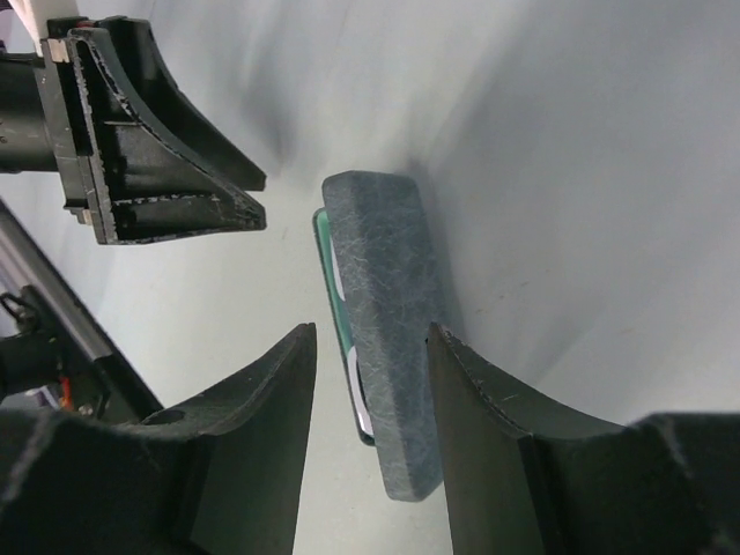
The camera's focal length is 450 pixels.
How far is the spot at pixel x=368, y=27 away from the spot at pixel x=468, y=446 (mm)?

289

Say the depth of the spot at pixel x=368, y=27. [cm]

29.9

